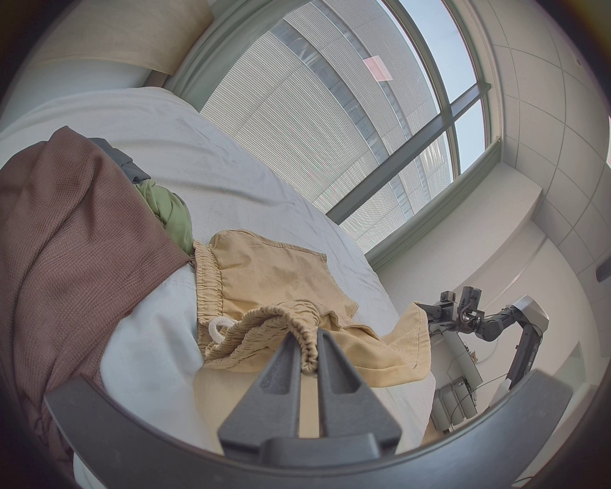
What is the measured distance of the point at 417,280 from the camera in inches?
67.95

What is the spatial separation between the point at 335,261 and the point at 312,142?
90.3 centimetres

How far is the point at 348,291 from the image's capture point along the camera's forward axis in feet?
1.93

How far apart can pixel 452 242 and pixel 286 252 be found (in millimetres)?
2196

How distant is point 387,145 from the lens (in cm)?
121.4

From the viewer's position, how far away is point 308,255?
1.635 feet

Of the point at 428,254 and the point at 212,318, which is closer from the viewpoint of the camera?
the point at 212,318

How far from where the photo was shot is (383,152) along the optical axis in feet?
4.12

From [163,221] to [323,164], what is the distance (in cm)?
126.1

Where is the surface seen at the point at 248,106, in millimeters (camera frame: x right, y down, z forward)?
(-338, -849, 784)

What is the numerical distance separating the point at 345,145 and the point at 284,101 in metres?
0.57

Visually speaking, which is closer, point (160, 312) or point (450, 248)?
point (160, 312)

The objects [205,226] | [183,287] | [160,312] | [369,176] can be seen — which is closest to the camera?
[160,312]

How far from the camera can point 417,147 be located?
113.6 centimetres

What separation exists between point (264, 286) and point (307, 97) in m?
1.19

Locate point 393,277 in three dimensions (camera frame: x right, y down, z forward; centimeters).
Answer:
(112.9, 40.7, 190.6)

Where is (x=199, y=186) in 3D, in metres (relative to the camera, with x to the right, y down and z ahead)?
(-0.228, -0.128, 0.309)

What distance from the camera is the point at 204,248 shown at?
0.21 meters

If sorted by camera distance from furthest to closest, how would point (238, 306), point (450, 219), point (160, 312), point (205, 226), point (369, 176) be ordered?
point (450, 219)
point (369, 176)
point (205, 226)
point (238, 306)
point (160, 312)

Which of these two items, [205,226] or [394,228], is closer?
[205,226]

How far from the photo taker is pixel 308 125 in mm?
985

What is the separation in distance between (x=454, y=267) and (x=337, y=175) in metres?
1.73

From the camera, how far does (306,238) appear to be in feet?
2.02
